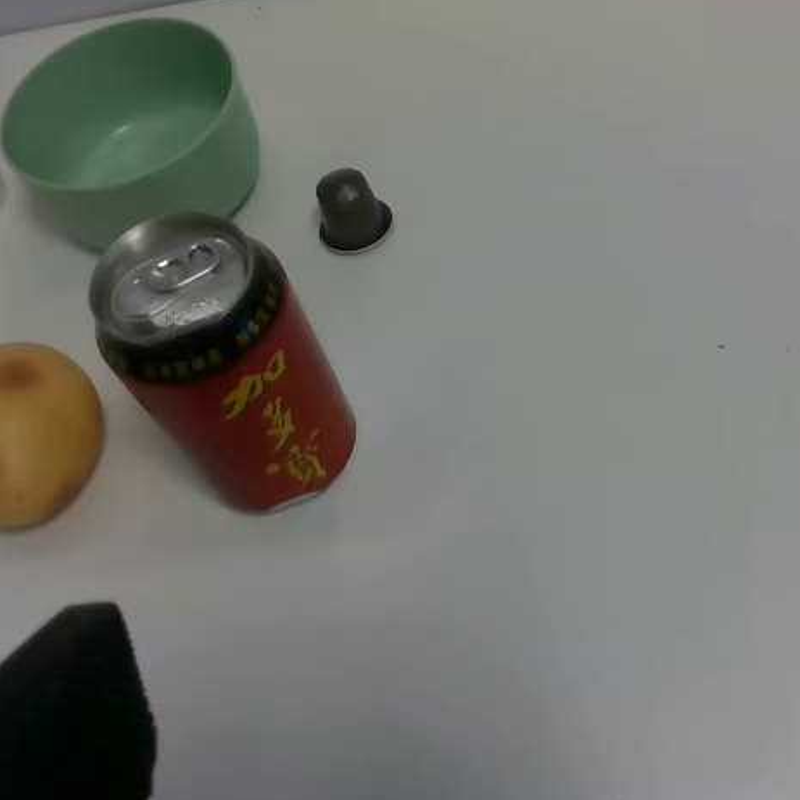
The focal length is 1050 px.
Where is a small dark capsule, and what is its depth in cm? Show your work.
Location: (355, 209)
Endpoints: (350, 169), (358, 251)
Apparent size = sqrt((358 - 350)^2 + (251 - 169)^2) = 82 px
True size ≈ 3.8 cm
Distance from the camera = focal length * true size / apparent size = 1050 * 3.8 / 82 = 48.7 cm
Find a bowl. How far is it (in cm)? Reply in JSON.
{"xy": [130, 133], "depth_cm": 56.1}
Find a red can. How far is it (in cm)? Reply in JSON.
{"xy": [234, 368], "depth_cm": 34.5}
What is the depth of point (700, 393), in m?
0.42
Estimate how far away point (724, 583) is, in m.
0.38
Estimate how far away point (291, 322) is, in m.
0.36
